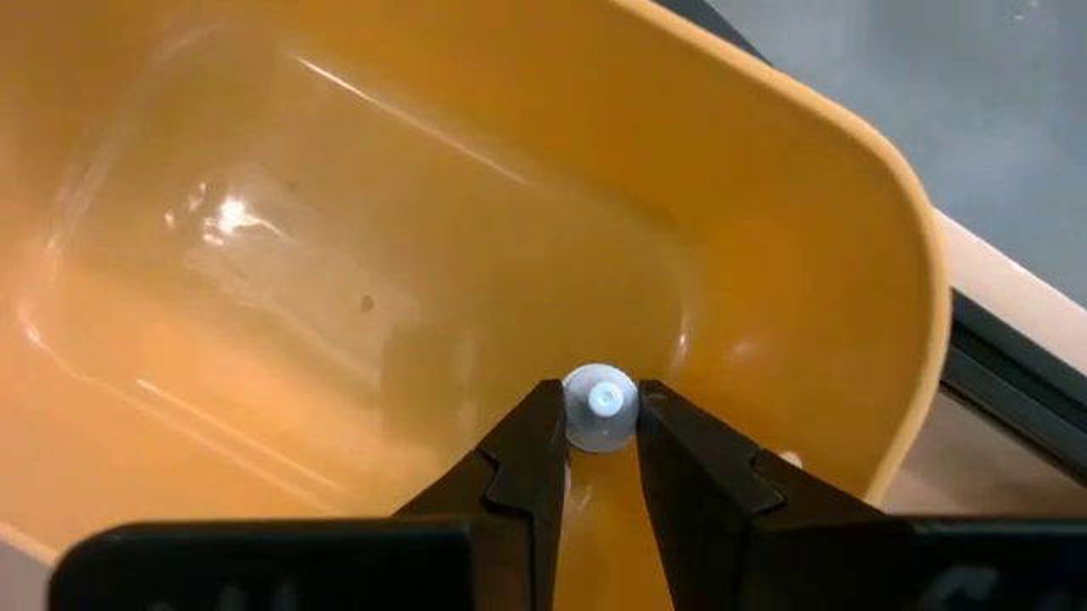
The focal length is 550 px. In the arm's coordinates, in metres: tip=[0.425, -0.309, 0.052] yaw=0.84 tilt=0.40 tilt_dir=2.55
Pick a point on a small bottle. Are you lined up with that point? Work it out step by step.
Small bottle: pixel (598, 404)
Going straight down, the gripper lands at: (605, 400)
Offset right in the picture ≈ -0.001 m
Offset up in the picture ≈ 0.000 m
Picture right, in the arm's axes = (cos(yaw), sin(yaw)) = (cos(0.84), sin(0.84)) = (0.667, 0.745)
Picture up, in the arm's axes = (-sin(yaw), cos(yaw)) = (-0.745, 0.667)
Move = offset right × picture right + offset up × picture up = -0.001 × (0.667, 0.745) + 0.000 × (-0.745, 0.667) = (-0.001, -0.001) m
Target = tip + move = (0.425, -0.309) + (-0.001, -0.001) = (0.424, -0.310) m
Distance to move = √((-0.001)² + (-0.001)²) = 0.001 m
Lined up (within 0.02 m)? 0.001 < 0.02, so yes
